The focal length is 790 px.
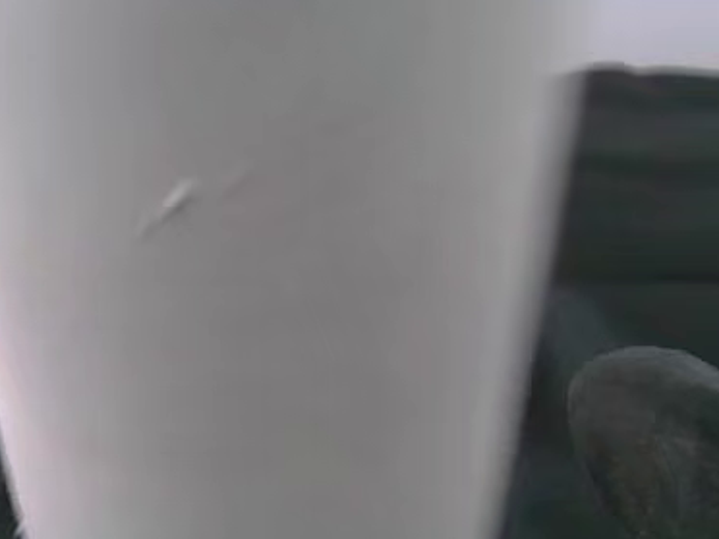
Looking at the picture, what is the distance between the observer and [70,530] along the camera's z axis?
0.191 feet

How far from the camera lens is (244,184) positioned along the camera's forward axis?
5.6cm

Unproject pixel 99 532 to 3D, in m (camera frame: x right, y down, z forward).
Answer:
(-0.020, 0.020, 0.057)

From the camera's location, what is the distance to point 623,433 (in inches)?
3.44

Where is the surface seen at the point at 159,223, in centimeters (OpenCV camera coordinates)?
(-1.4, -0.3, 5.4)

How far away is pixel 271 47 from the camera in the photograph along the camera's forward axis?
0.056 metres

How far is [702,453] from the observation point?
0.242 ft

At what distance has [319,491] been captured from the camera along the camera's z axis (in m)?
0.055

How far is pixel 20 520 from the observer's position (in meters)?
0.062

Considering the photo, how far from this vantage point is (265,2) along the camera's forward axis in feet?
0.181

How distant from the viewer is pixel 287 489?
54 millimetres

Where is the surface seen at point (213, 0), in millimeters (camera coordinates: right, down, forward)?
(-10, -18, 54)

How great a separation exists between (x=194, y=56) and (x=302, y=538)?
1.36 inches
